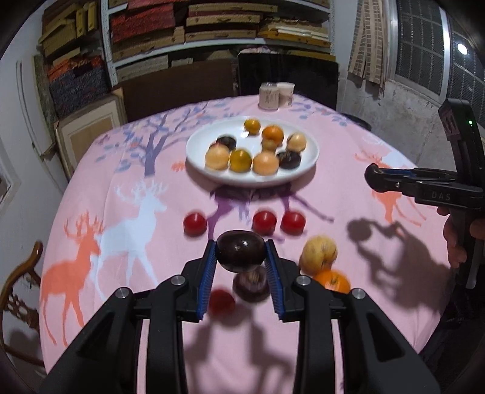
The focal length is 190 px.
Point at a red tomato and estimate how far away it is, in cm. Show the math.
Pixel: (263, 219)
Edge pixels: (264, 210), (264, 235)
Size in the image = 235 − 210 = 25 px
Physical size ≈ 3.2 cm
Distance from the camera = focal length × physical size ÷ size in the image = 190 × 3.2 ÷ 25 = 24.3 cm
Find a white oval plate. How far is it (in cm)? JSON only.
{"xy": [201, 140], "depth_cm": 37.5}
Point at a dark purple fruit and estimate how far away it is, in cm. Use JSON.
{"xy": [226, 140], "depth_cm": 35.5}
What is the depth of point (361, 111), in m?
1.319
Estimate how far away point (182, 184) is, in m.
0.311
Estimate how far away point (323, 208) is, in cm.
26.5
